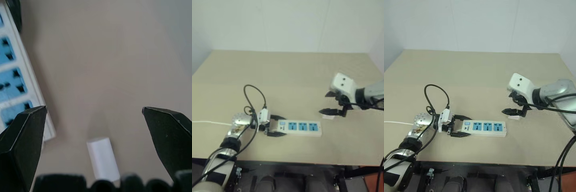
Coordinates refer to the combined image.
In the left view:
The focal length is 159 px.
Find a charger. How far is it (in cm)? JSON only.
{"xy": [103, 158], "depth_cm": 18.0}
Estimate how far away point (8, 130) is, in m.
0.066
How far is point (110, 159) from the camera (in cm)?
18.1
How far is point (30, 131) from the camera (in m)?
0.074
